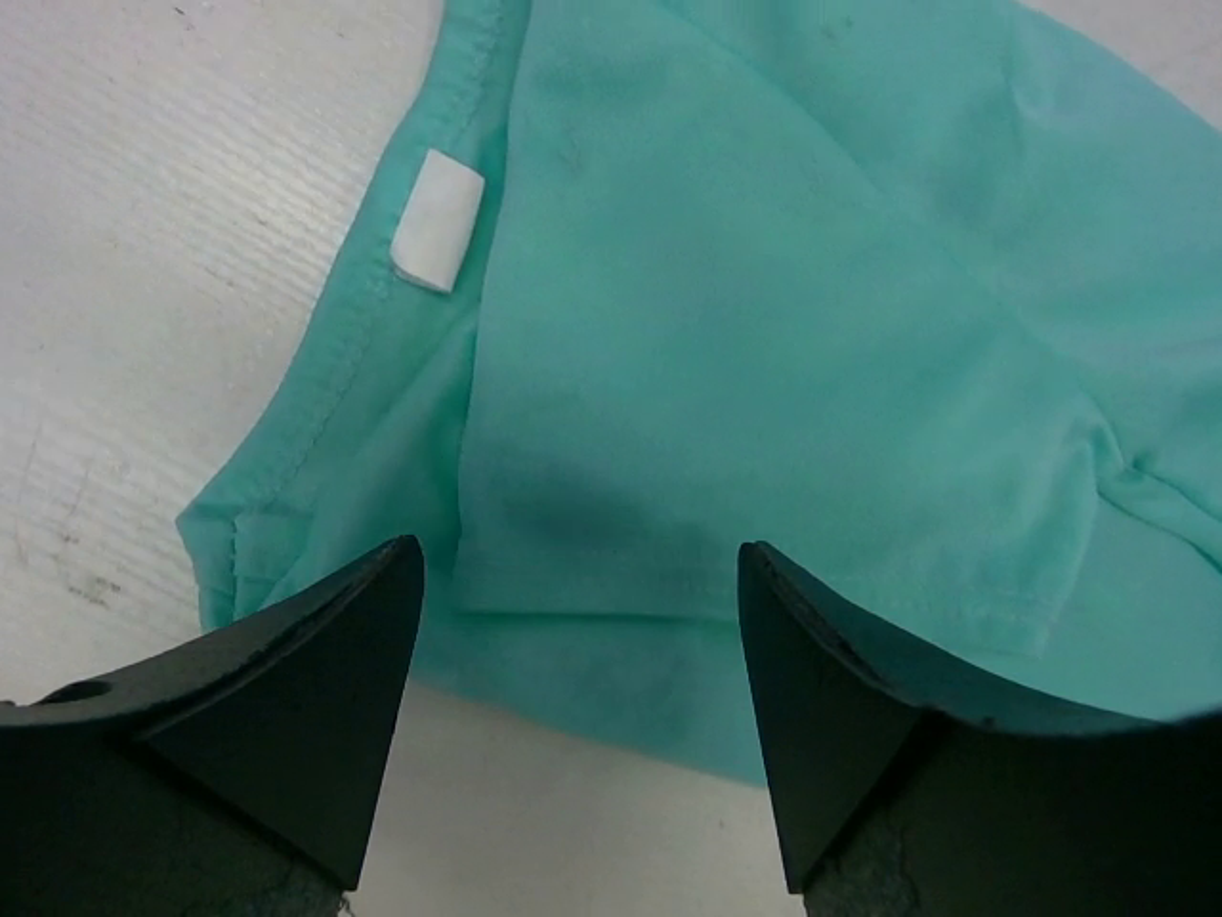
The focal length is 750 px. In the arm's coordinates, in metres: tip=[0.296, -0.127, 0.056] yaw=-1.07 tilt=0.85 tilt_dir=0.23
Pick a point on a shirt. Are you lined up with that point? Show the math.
Shirt: at (762, 287)
Where the gripper would land if it went straight down: (550, 528)
Error right in the picture ~ 0.053 m
Error up in the picture ~ 0.059 m
Picture right, in the arm's axes = (cos(yaw), sin(yaw)) = (cos(-1.07), sin(-1.07)) = (0.480, -0.877)
Picture up, in the arm's axes = (-sin(yaw), cos(yaw)) = (0.877, 0.480)
Move = error right * picture right + error up * picture up = 0.053 * (0.480, -0.877) + 0.059 * (0.877, 0.480) = (0.077, -0.018) m
Target = tip + move = (0.296, -0.127) + (0.077, -0.018) = (0.373, -0.145) m
Distance to move = sqrt(0.077**2 + (-0.018)**2) = 0.079 m
Lined up (within 0.02 m)? 0.079 >= 0.02, so no
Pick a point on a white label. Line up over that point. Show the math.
White label: at (438, 222)
Where the gripper would land if it went straight down: (550, 528)
Error right in the picture ~ -0.025 m
Error up in the picture ~ 0.071 m
Picture right, in the arm's axes = (cos(yaw), sin(yaw)) = (cos(-1.07), sin(-1.07)) = (0.480, -0.877)
Picture up, in the arm's axes = (-sin(yaw), cos(yaw)) = (0.877, 0.480)
Move = error right * picture right + error up * picture up = -0.025 * (0.480, -0.877) + 0.071 * (0.877, 0.480) = (0.050, 0.056) m
Target = tip + move = (0.296, -0.127) + (0.050, 0.056) = (0.346, -0.071) m
Distance to move = sqrt(0.050**2 + 0.056**2) = 0.075 m
Lined up before the move (within 0.02 m)? 0.075 >= 0.02, so no
